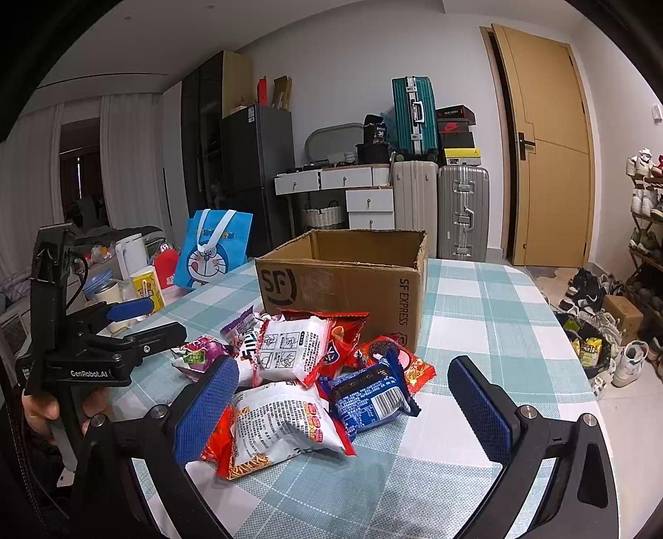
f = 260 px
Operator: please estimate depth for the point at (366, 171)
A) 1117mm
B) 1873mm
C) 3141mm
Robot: B
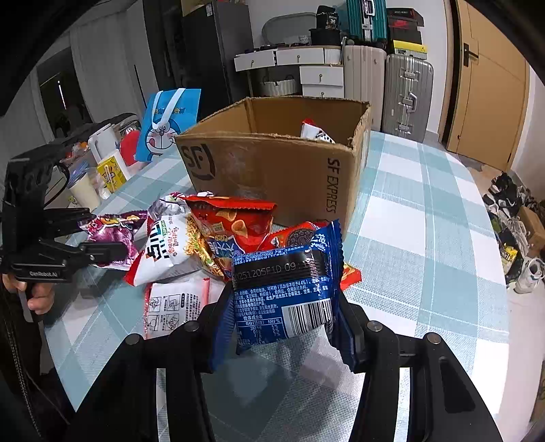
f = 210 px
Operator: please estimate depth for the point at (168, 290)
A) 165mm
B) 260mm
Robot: A
